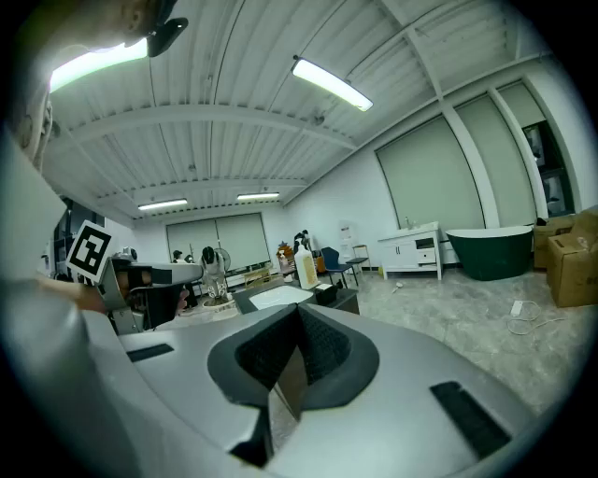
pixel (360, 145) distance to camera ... 2.56 metres.
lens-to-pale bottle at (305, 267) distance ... 0.81 metres.
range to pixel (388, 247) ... 2.23 metres.
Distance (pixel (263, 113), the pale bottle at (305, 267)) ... 2.09 metres.
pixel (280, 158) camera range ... 2.85 metres.
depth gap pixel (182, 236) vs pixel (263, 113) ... 2.25 metres.
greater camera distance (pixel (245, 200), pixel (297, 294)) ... Pixel (245, 200).
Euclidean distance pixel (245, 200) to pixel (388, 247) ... 4.43 metres.
